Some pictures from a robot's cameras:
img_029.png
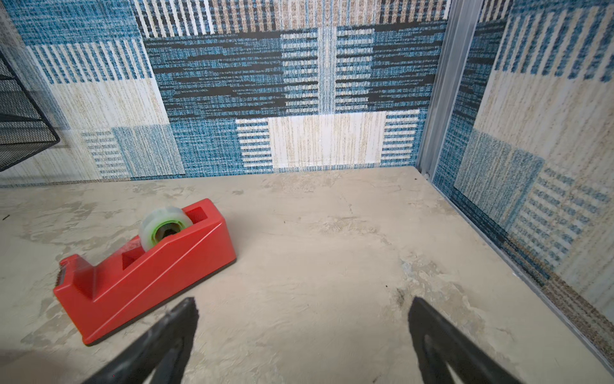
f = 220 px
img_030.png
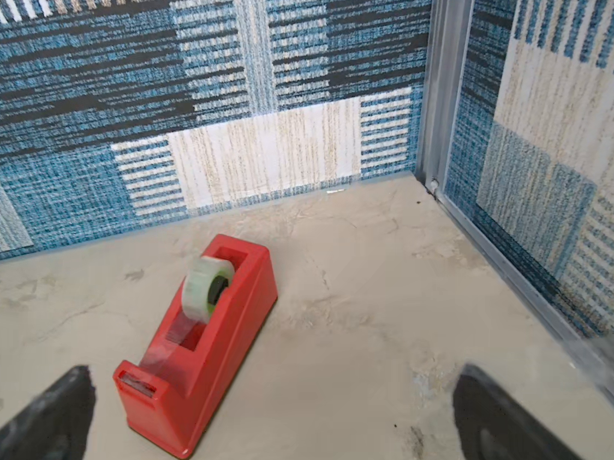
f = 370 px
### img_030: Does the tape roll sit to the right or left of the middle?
Left

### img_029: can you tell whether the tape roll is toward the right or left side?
Left

